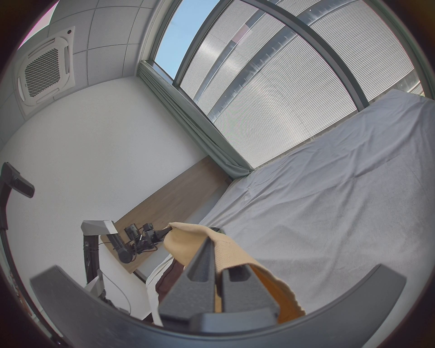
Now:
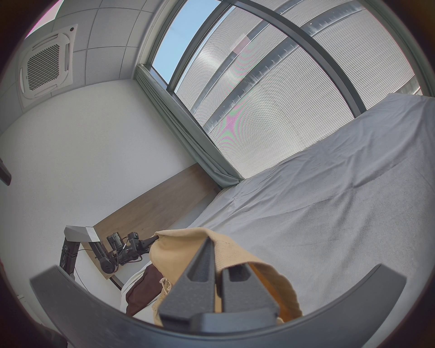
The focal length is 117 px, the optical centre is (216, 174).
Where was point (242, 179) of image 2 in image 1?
[252, 170]
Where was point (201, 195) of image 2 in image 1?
[214, 186]
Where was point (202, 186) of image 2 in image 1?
[214, 177]
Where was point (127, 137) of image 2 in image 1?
[138, 135]
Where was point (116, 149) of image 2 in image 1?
[129, 147]
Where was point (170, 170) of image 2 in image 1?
[183, 164]
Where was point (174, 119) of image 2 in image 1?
[183, 114]
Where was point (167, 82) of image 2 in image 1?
[172, 77]
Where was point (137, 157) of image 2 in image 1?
[151, 154]
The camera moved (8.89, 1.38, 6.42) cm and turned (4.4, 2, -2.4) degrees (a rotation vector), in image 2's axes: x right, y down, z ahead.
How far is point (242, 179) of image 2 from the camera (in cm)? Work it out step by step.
Same point in image 1: (252, 170)
Lens distortion: small
Corrected for the turn = (252, 170) rotated by (-4.4, -2, 2.4) degrees = (248, 180)
Disparity in x = 248 - 242 = 6 px, too small to triangulate
Depth by eye ~ 130.1 cm
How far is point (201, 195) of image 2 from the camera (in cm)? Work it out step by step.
Same point in image 1: (214, 186)
Lens distortion: small
Corrected for the turn = (214, 186) rotated by (-4.4, -2, 2.4) degrees = (209, 195)
Disparity in x = 209 - 201 = 8 px, too small to triangulate
Depth by eye ~ 131.2 cm
